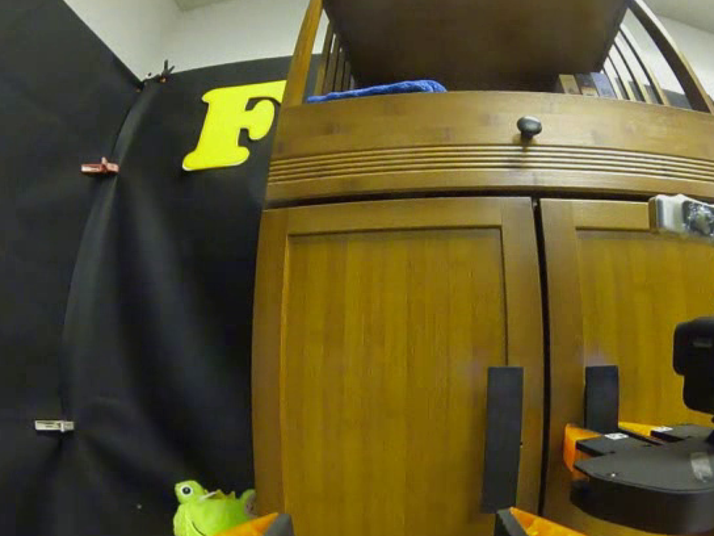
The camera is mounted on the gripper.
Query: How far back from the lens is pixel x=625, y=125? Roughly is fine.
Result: 39 cm.
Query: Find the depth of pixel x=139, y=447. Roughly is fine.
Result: 81 cm.
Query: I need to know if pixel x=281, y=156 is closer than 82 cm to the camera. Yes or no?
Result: Yes.
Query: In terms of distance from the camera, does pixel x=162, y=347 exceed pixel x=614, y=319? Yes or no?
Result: Yes.
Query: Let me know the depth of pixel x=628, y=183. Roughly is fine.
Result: 37 cm.
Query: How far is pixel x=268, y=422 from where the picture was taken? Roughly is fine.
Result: 38 cm.
